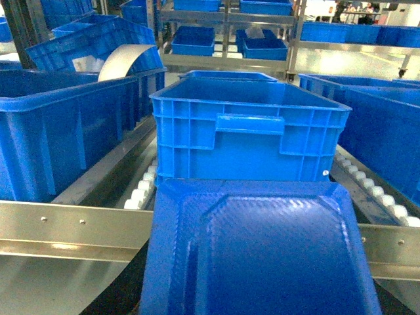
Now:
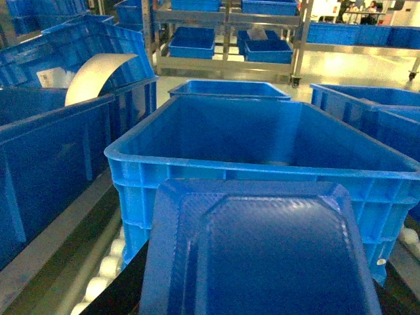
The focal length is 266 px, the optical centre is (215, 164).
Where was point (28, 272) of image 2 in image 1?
[95, 180]
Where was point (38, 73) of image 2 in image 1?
[73, 61]
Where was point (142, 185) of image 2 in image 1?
[173, 116]
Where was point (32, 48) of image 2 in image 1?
[70, 40]
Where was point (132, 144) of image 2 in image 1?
[163, 97]
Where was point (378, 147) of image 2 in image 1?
[327, 102]
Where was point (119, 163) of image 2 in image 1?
[158, 101]
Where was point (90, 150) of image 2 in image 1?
[120, 117]
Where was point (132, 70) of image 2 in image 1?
[147, 60]
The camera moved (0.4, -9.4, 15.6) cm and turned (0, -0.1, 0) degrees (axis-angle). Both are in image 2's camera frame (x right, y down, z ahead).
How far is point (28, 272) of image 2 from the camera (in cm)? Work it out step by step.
Match in image 1: (95, 180)
Lens distortion: small
With the camera's turn undone = (95, 180) rotated by (0, 0.1, 0) degrees = (96, 180)
Shift in y = 180 - 272 = -92 px
Pixels from centre = 180 - 164 = 16 px
Depth = (focal length · move down - pixels from centre · move ahead) / shift = (266 · (-9.4) - 16 · 15.6) / (-92) = (-2500.4 - 249.6) / (-92) = -2750 / (-92) = 29.9 cm
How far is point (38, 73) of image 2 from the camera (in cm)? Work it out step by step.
Match in image 1: (73, 61)
Lens distortion: small
With the camera's turn undone = (73, 61) rotated by (0, 0.1, 0) degrees = (74, 61)
Shift in x = 74 - 38 = 36 px
Pixels from centre = 74 - 215 = -141 px
Depth = (focal length · move right - pixels from centre · move ahead) / shift = (266 · 0.4 - (-141) · 15.6) / 36 = (106.4 - (-2199.6)) / 36 = 2306 / 36 = 64.1 cm
